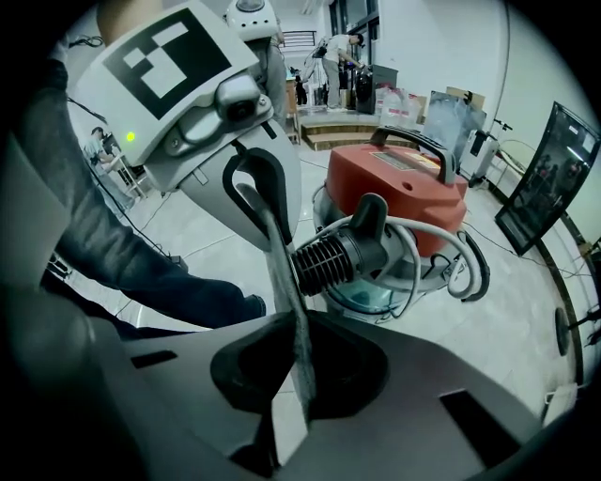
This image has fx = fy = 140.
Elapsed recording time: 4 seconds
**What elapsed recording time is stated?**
4 seconds

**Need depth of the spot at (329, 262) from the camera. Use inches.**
Approximately 5.0 inches.

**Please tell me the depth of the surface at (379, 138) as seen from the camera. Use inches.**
The camera is 7.3 inches from the surface at (379, 138).

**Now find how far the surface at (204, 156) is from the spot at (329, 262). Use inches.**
They're about 5.2 inches apart.

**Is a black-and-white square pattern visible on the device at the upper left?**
Yes, a black-and-white square pattern is visible there.

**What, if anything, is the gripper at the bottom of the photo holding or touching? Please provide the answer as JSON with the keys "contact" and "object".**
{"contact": true, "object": "long, thin grey strip"}

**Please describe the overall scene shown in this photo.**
The photo is a wide, curved view of a bright indoor room with a pale tiled floor. A red-topped appliance with a black handle and a light-coloured cord stands near the centre, beside a pale robotic device. People, bags and assorted equipment are visible in the background, and a dark-framed panel leans on the right.

